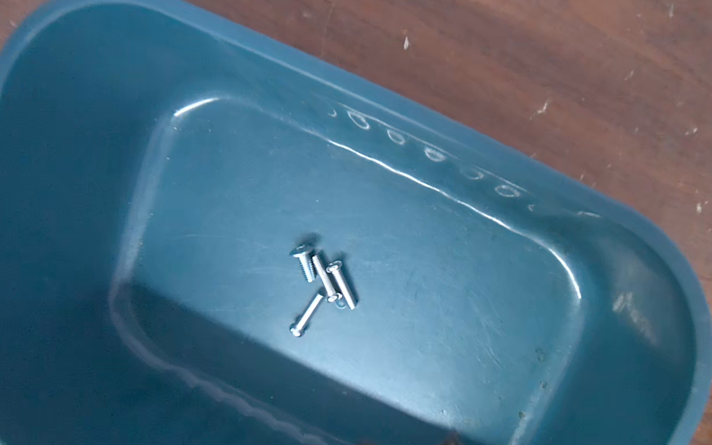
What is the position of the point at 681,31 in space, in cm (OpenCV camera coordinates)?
(14.1, -7.7, 15.3)

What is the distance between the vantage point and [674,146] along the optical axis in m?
0.156

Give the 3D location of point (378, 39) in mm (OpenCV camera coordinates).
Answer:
(12, -78, 180)

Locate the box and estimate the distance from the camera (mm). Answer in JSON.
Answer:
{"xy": [34, 214], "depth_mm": 160}

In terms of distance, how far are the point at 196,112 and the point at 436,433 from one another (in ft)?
0.617

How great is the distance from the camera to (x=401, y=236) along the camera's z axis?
0.180 meters

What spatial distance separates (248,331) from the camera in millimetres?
199

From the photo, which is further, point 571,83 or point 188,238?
point 188,238

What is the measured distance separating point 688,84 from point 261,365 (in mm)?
234

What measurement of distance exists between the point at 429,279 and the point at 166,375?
0.143 metres

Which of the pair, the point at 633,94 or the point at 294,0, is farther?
the point at 294,0

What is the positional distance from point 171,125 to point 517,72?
0.164 metres

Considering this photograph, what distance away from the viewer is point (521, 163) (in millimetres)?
108

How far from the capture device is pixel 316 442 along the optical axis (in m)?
0.194

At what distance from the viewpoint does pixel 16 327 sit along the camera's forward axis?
162 mm

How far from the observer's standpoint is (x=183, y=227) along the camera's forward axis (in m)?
0.201

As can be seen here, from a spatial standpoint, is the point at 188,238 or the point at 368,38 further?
the point at 188,238

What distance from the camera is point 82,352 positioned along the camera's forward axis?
0.186 m
